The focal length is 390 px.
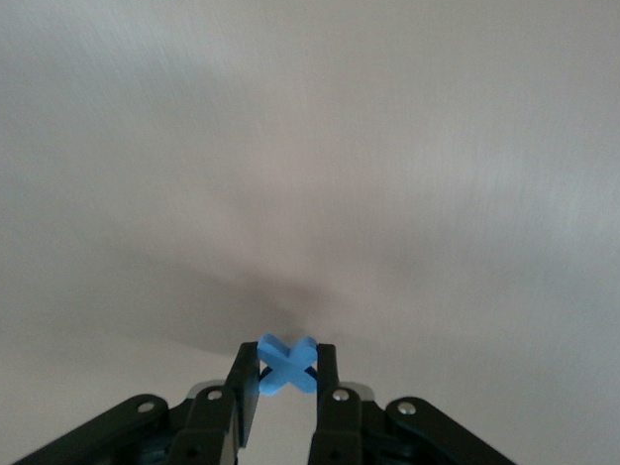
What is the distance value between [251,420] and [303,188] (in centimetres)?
9.1

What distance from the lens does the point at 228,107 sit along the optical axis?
153mm

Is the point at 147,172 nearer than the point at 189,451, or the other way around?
the point at 189,451

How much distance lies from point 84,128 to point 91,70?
22 mm

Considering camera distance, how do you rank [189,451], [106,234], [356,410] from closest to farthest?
[189,451] → [356,410] → [106,234]

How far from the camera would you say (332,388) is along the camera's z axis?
12.3 cm

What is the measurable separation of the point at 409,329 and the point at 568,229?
8.1cm

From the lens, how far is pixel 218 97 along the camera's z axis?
15.2 cm

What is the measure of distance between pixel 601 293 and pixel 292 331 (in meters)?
0.140

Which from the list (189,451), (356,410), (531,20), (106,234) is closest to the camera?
(189,451)

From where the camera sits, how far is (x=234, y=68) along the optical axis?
149 millimetres

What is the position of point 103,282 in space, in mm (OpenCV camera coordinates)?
(-92, 22, 170)

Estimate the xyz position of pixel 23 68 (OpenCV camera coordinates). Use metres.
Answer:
(-0.112, -0.064, 0.150)

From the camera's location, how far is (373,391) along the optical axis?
182 mm

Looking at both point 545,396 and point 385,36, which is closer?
point 385,36

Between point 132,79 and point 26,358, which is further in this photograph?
point 26,358

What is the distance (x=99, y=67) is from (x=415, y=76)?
0.406 ft

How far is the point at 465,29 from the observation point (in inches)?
5.73

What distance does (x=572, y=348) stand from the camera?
0.580 ft

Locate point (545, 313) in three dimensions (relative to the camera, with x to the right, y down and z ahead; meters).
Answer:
(0.107, 0.037, 0.173)

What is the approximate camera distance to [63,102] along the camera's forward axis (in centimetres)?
15.3

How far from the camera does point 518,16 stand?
14.4cm

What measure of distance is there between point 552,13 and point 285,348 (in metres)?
0.164
